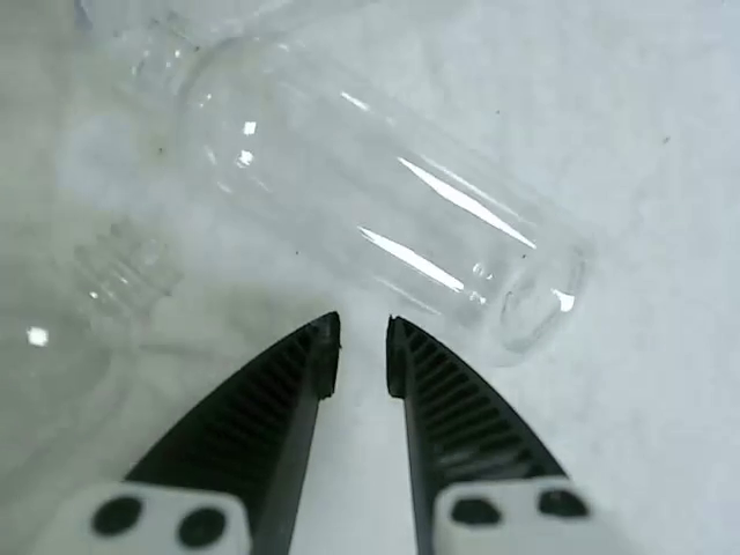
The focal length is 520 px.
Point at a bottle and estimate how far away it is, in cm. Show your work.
Location: (322, 161)
Edges: (122, 37), (570, 311)
Apparent size = √((570 − 122)² + (311 − 37)²) = 525 px
Actual size ≈ 15.2 cm
Depth = focal length × actual size / apparent size = 520 × 15.2 / 525 = 15.1 cm
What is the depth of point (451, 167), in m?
0.16
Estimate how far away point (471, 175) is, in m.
0.16
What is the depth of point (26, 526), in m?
0.13
